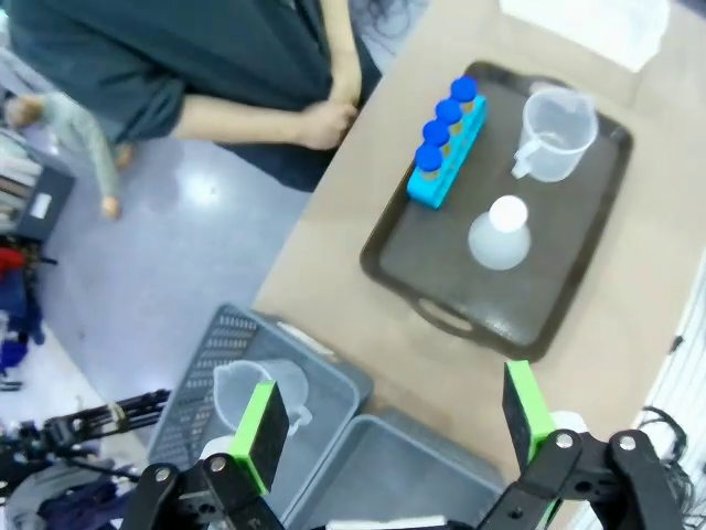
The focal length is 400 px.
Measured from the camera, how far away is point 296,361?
584 mm

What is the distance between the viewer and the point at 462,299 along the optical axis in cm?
53.7

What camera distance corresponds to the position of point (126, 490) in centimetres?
150.2

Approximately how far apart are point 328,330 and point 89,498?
62.31 inches

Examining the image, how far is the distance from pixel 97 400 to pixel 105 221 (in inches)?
39.86

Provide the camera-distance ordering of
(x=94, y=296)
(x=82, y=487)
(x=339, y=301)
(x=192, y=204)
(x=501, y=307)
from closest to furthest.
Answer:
(x=501, y=307), (x=339, y=301), (x=82, y=487), (x=192, y=204), (x=94, y=296)

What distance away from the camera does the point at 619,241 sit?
48.9 centimetres

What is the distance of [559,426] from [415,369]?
45.7cm

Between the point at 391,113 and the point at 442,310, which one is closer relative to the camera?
the point at 442,310

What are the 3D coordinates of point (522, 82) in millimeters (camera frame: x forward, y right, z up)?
(542, 262, 296)

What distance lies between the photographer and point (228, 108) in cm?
56.0

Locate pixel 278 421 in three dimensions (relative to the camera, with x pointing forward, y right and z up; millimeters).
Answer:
(128, -26, -51)

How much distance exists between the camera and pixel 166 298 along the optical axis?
1766 mm

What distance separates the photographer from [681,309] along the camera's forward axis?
44.6cm

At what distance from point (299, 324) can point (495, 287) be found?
29.2cm

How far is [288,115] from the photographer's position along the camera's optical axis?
0.63m

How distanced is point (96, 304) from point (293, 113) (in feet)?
6.23

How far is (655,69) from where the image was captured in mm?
495

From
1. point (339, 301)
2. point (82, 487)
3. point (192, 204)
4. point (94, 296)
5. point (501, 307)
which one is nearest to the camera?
point (501, 307)

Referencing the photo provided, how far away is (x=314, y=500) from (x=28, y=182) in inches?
101.95

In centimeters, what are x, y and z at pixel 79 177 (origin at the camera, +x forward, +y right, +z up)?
(213.2, -179.5, 61.5)

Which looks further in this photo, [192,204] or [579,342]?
[192,204]
